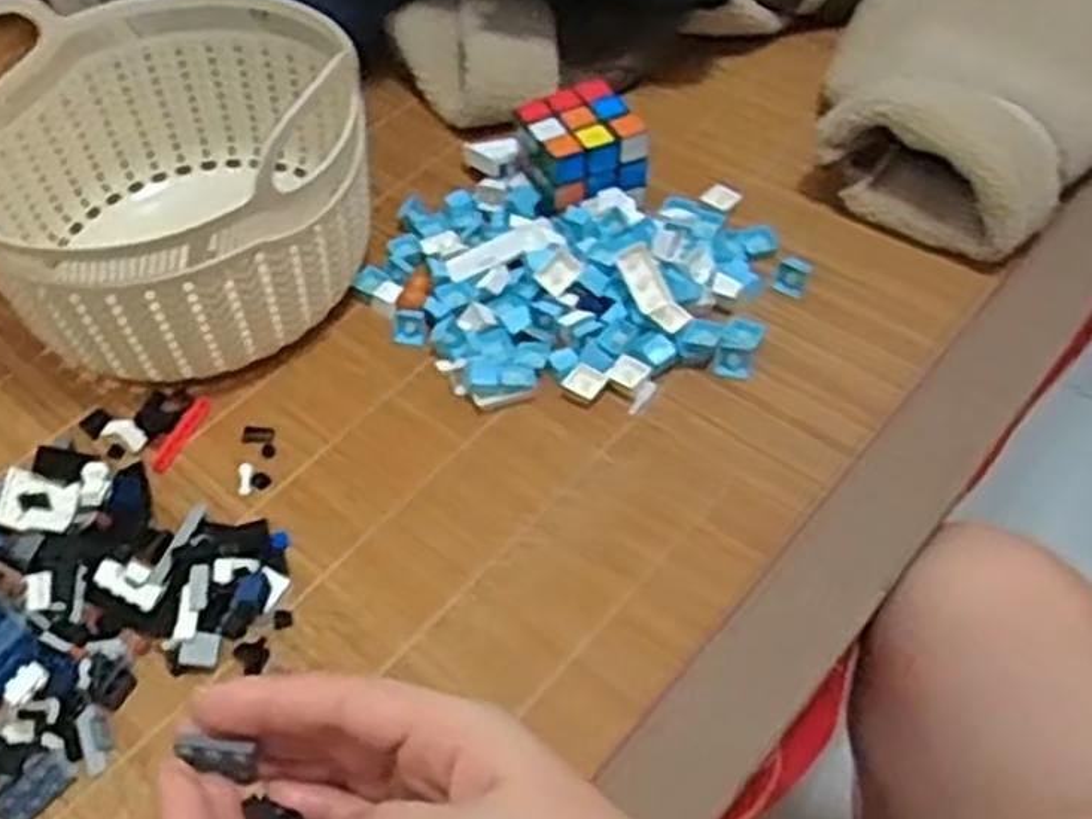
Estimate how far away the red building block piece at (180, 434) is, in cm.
59.1
